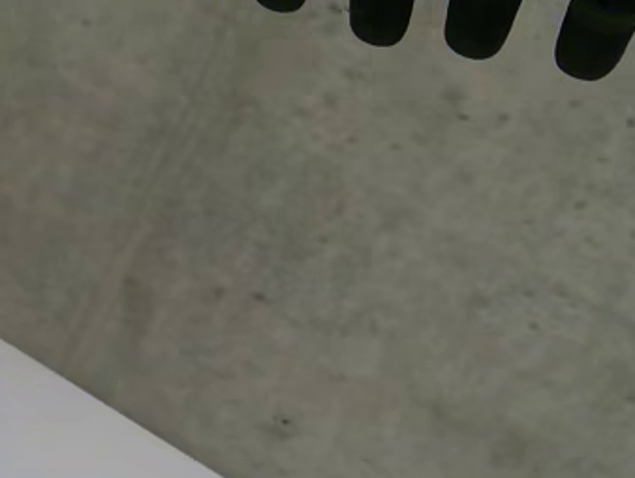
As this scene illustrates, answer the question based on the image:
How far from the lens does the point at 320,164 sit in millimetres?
677

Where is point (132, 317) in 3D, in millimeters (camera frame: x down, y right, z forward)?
(75, -180, 703)

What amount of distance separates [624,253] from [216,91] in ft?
1.246

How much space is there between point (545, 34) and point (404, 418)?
13.64 inches

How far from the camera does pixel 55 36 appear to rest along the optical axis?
0.717 m

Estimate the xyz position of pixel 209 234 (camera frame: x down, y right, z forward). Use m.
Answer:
(-0.004, -0.102, 0.692)

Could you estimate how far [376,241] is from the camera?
66.8 cm

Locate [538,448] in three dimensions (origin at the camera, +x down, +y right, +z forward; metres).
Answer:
(0.181, 0.190, 0.645)

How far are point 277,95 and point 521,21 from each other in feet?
0.703

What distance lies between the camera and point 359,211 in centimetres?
67.1

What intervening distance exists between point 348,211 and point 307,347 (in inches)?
5.04

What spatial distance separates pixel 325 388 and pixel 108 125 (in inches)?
12.78

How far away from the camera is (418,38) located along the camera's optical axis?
0.665 meters

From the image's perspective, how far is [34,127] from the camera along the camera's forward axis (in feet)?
2.362

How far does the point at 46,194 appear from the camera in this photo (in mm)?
717

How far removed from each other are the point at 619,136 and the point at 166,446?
48.1cm

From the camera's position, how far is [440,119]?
0.661 metres

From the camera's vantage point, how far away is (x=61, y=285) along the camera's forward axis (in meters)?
0.715
